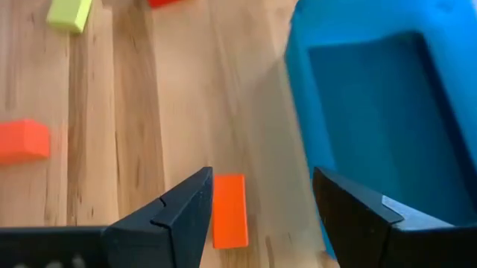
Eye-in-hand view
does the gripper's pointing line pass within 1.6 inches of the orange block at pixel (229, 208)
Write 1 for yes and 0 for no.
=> 0
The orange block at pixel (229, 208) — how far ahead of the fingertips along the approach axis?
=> 2.8 inches.
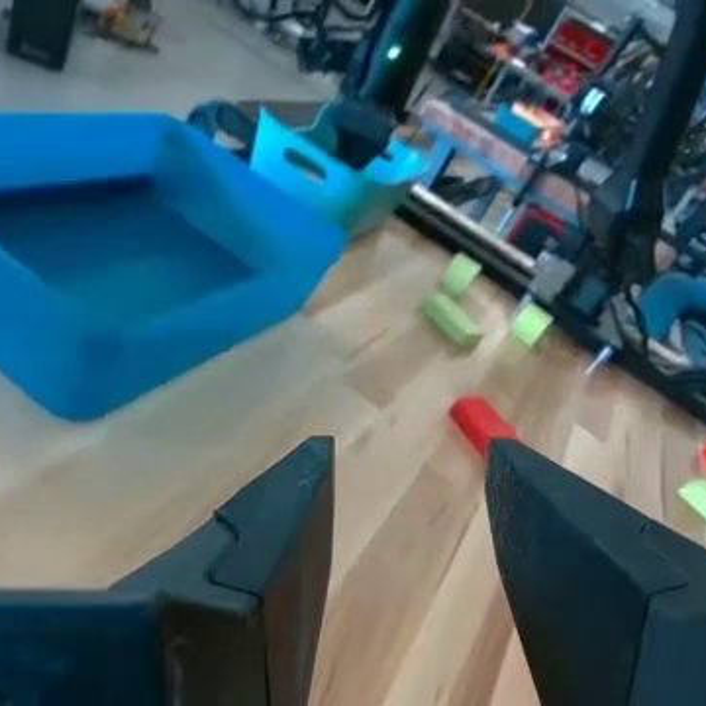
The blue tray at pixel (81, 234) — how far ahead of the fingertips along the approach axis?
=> 13.5 inches.
